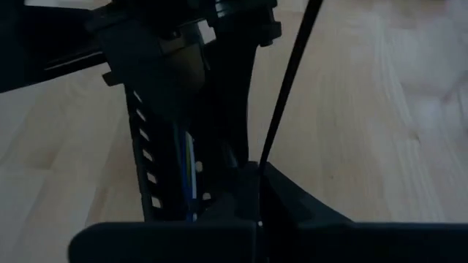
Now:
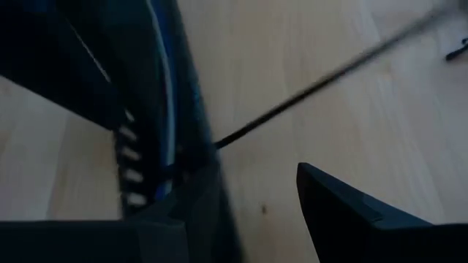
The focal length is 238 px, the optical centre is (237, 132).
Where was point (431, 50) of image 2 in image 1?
[457, 123]
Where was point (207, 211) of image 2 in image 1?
on the gripper
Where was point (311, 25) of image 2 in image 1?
[344, 85]
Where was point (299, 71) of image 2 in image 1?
[331, 128]
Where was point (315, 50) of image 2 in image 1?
[347, 110]
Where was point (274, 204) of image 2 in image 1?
hidden
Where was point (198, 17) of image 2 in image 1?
hidden
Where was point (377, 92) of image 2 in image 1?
[404, 158]
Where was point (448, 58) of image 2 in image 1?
out of view
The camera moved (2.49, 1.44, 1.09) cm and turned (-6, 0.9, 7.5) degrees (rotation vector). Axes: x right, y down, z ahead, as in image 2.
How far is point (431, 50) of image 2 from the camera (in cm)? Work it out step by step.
In image 1: (457, 123)
Lens distortion: small
Corrected for the turn = (457, 123) rotated by (6, -0.9, -7.5) degrees = (449, 70)
Parallax in y = 70 − 50 = 20 px
Pixels from centre = 70 − 132 = -62 px
Depth = (focal length × move down − pixels from centre × move ahead) ÷ parallax = (238 × 1.44 − (-62) × 1.09) ÷ 20 = (342.72 − (-67.58)) ÷ 20 = 410.3 ÷ 20 = 20.5 cm
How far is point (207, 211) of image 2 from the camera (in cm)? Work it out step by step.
In image 1: it moves with the camera, so can't triangulate
Depth by eye ≈ 8.1 cm
